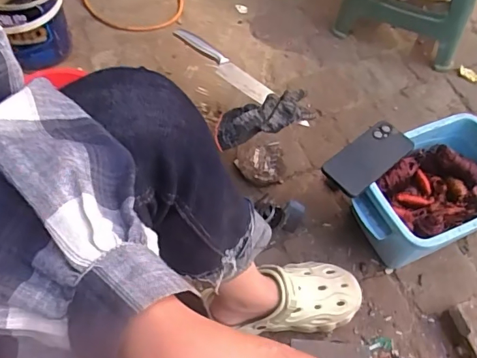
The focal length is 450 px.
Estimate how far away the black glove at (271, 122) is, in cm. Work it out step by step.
Edges: (216, 131), (305, 96)
Physical span across the line of sight: about 15.5 cm
Span in pixels = sqrt((305 - 216)^2 + (131 - 96)^2) = 96 px
Depth = focal length * physical span / span in pixels = 450 * 15.5 / 96 = 72.7 cm
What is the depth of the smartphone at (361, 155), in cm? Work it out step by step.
Edges: (334, 184), (400, 132)
Physical span across the line of sight: about 13.5 cm
Span in pixels = sqrt((400 - 334)^2 + (184 - 132)^2) = 84 px
Depth = focal length * physical span / span in pixels = 450 * 13.5 / 84 = 72.3 cm
